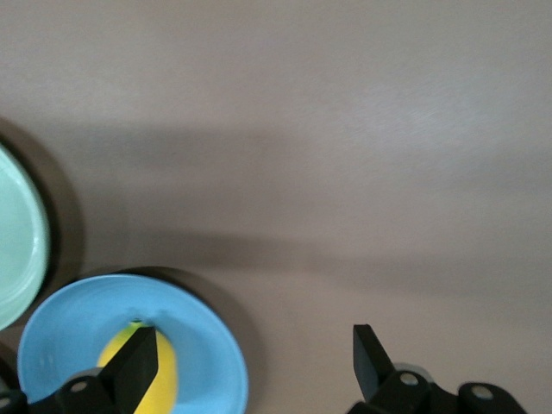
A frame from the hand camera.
distance camera pixel [253, 40]
Answer in a sentence. The estimated depth of pixel [253, 40] from the camera is 24.8 centimeters.
Need depth of pixel [191, 164] from the camera. Answer in a sentence. As far as I can tell, pixel [191, 164] is 27.0 centimeters from the camera.
How far from pixel [191, 164] is pixel [326, 341]? Answer in a sentence. Pixel [191, 164] lies at a distance from pixel [326, 341] of about 19.5 centimeters.
Could you check which is nearer to the camera, pixel [222, 48] or pixel [172, 316]? Answer in a sentence. Comparing how far pixel [222, 48] and pixel [172, 316] are from the camera, the nearer is pixel [222, 48].
quick check: pixel [511, 71] or pixel [326, 341] closer to cam? Answer in a sentence. Comparing pixel [511, 71] and pixel [326, 341], the smaller distance from the camera belongs to pixel [511, 71].
Distance of pixel [530, 133] from the lens? Tell me briefly. Looking through the camera, pixel [530, 133] is about 25.4 centimeters away.
Let me check the distance from pixel [511, 71] to pixel [530, 133]. Answer in a sentence. The segment joining pixel [511, 71] and pixel [530, 133] has a length of 5.0 centimeters.
